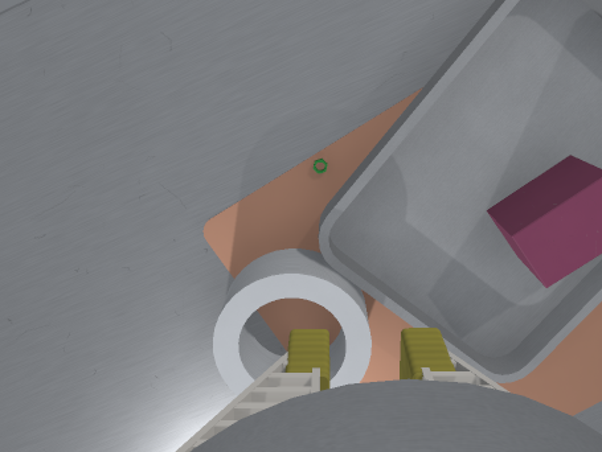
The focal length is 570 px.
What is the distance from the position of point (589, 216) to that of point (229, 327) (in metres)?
0.251

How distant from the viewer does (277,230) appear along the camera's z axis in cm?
42.9

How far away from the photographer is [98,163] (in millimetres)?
418

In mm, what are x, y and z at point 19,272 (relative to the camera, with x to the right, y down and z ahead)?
(-215, 35, 448)

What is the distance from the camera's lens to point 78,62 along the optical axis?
39.6 cm

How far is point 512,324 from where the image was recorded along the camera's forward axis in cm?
44.4

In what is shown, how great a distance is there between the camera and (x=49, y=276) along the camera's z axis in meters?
0.448

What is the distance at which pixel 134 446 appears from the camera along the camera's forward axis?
1.622 ft

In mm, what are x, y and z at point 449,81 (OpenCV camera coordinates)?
(98, -95, 362)

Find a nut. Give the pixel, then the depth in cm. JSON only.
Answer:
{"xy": [316, 169], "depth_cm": 40.8}

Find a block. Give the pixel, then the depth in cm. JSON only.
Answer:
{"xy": [564, 218], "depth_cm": 35.4}

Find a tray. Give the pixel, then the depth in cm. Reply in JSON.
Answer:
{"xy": [508, 136], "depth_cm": 39.7}

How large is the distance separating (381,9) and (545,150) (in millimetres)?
156

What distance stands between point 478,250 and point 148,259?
25.1cm

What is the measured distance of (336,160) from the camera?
41.0 centimetres

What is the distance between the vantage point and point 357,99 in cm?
39.7
